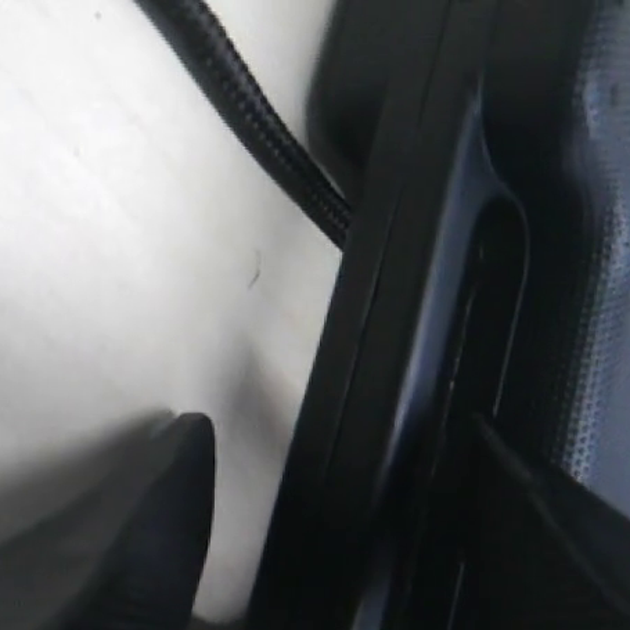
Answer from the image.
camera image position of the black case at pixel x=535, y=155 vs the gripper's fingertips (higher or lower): higher
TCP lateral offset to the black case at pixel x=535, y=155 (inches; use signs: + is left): -1.4
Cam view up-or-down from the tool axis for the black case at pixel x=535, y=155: up
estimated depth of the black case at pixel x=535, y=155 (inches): 4.7
